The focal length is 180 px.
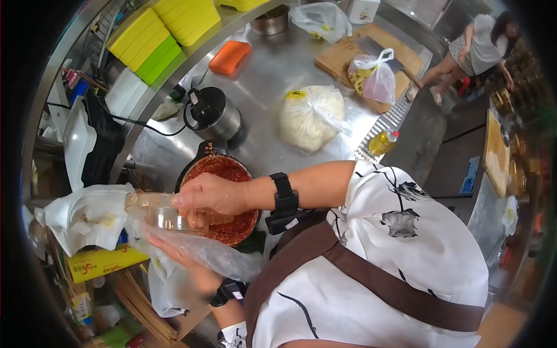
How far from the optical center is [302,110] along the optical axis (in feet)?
1.643

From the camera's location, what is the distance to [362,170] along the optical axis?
0.271 m

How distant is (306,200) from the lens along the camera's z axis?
28.4cm

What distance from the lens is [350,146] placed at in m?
0.583

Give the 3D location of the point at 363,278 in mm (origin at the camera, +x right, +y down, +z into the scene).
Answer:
(62, 95, 137)

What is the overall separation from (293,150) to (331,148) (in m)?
0.124

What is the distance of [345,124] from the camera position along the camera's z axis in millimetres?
445

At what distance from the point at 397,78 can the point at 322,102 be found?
426 millimetres

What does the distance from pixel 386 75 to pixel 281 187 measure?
0.521m

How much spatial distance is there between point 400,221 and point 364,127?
1.659ft

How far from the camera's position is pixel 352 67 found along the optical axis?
51.9 centimetres

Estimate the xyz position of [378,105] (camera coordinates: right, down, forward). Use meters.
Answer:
(0.295, -0.251, 0.558)

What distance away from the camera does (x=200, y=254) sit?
0.240 metres

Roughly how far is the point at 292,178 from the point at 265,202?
0.184ft

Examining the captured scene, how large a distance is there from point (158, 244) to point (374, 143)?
1500 mm

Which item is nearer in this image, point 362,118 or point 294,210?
point 294,210

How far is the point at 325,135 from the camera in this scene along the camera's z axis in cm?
50.9

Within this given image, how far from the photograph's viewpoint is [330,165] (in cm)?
28.3

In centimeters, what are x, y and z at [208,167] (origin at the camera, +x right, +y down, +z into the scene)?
(-23.5, -2.2, 44.0)

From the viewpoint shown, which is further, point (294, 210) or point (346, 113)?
point (346, 113)
